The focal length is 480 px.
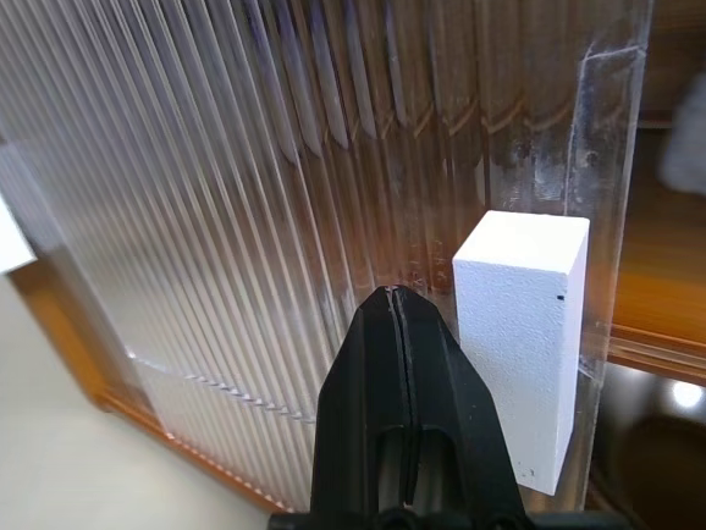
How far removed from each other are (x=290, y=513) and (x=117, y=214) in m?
0.209

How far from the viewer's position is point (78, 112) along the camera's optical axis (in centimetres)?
21.0

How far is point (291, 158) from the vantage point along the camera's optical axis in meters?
0.152

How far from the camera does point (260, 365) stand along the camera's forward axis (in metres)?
0.227

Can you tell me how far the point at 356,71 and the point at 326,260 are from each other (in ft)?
0.204

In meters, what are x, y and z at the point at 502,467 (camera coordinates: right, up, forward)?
(0.021, -0.028, 0.066)

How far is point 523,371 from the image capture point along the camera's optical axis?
0.302ft

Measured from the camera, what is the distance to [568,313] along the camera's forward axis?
8.5cm

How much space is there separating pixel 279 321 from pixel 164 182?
74mm

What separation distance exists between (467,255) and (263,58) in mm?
89

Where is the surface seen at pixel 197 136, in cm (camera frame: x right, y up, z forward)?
(-5.5, 4.5, 17.2)

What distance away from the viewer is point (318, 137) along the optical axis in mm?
141

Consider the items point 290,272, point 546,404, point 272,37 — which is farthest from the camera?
point 290,272

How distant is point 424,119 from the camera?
117 mm

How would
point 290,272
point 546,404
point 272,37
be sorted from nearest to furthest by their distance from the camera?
point 546,404, point 272,37, point 290,272

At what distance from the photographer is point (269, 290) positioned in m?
0.192

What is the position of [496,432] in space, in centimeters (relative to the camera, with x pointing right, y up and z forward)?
(2.1, -2.5, 7.2)

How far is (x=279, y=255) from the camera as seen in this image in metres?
0.177

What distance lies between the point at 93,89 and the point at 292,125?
0.106m

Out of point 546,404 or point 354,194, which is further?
point 354,194

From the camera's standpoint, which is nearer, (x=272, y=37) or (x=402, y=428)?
(x=402, y=428)

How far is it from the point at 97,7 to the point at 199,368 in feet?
0.571
